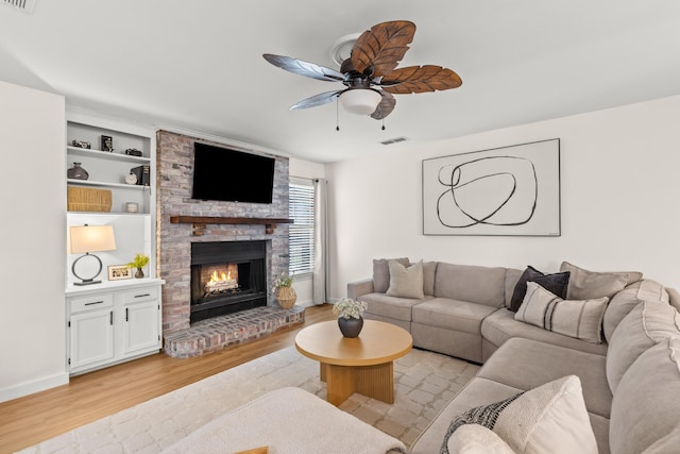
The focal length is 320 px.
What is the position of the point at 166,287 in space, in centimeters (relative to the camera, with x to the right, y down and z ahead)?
(-200, 70, 372)

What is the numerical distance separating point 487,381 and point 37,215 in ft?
12.2

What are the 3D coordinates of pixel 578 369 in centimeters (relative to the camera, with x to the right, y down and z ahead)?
(147, 88, 199)

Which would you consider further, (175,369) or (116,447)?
(175,369)

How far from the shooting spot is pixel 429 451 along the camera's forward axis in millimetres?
1285

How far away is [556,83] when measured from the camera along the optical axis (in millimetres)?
2648

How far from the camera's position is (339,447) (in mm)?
1257

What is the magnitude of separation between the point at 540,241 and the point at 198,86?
12.5ft

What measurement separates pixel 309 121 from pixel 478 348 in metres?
2.91

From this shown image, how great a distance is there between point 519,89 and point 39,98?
13.6 feet

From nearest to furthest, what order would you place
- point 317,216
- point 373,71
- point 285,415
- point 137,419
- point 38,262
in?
point 285,415 < point 373,71 < point 137,419 < point 38,262 < point 317,216

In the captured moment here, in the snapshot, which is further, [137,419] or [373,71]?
[137,419]

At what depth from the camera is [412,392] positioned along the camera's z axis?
265 centimetres

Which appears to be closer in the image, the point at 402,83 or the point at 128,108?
the point at 402,83

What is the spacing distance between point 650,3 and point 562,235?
2.34 meters

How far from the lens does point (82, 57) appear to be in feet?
7.36

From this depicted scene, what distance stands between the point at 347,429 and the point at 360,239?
159 inches

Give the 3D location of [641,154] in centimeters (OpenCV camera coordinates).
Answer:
(288, -69, 309)

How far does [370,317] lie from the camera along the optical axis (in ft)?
13.2

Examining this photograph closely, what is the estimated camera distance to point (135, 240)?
374cm

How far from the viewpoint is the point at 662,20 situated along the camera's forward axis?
1850 mm

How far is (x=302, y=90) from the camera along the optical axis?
9.01 feet

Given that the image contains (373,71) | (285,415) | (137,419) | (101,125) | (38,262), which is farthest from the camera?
(101,125)
